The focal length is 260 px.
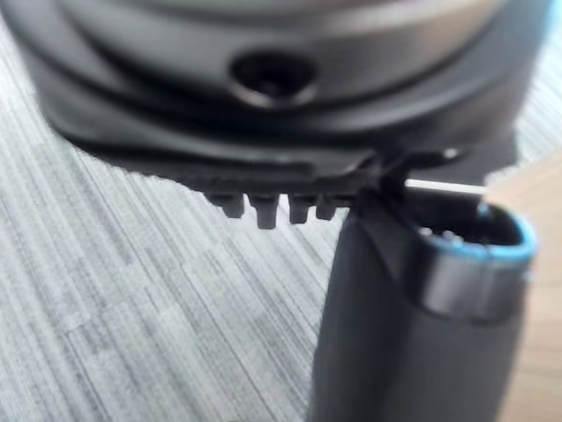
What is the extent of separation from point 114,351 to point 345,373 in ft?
1.52

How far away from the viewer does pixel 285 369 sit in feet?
1.41

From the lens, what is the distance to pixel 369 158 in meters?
0.06

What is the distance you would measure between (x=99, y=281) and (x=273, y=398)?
34.2 cm

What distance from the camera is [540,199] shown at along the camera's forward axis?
16.1cm

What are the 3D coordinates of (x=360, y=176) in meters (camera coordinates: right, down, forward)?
(0.019, -0.008, 0.061)

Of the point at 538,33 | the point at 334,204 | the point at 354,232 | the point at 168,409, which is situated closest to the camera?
the point at 538,33

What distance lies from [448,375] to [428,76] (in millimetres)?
56

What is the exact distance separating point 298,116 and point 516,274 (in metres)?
0.04

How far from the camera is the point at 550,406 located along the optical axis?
180mm

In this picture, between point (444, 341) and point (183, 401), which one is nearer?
point (444, 341)

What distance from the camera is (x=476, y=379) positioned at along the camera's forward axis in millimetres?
47

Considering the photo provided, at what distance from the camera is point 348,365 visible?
60 mm

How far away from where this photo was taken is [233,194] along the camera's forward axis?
0.08 metres

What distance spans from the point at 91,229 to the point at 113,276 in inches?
3.75

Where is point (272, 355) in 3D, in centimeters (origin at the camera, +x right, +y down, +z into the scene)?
(-1.5, 24.9, 43.6)

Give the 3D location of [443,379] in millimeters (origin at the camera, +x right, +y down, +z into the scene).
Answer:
(31, 32, 47)

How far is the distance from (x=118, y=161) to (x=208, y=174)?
16 millimetres

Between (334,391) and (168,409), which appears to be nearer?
(334,391)

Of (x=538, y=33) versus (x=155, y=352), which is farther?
(x=155, y=352)

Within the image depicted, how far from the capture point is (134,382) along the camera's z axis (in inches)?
15.15

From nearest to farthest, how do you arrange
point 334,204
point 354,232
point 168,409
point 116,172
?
point 354,232
point 334,204
point 168,409
point 116,172

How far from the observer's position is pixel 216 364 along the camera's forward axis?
415mm
